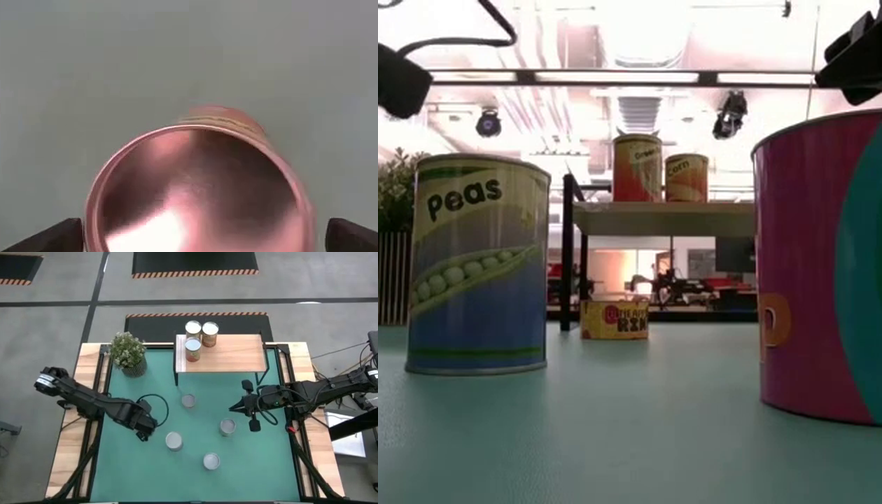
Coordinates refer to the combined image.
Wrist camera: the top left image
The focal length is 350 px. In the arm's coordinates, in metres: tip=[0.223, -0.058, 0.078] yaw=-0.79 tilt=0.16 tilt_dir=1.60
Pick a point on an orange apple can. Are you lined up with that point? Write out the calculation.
Orange apple can: pixel (200, 239)
Spot straight below the gripper: (206, 233)
Error right in the image ~ -0.002 m
Error up in the image ~ 0.001 m
Image right, in the arm's axes = (cos(yaw), sin(yaw)) = (cos(-0.79), sin(-0.79)) = (0.704, -0.710)
Image up, in the arm's axes = (-sin(yaw), cos(yaw)) = (0.710, 0.704)
Move = error right * image right + error up * image up = -0.002 * (0.704, -0.710) + 0.001 * (0.710, 0.704) = (-0.001, 0.002) m
New position = tip + move = (0.223, -0.058) + (-0.001, 0.002) = (0.222, -0.056) m
Length of the move = sqrt((-0.001)**2 + 0.002**2) = 0.002 m
Lined up (within 0.02 m)? 0.002 < 0.02, so yes
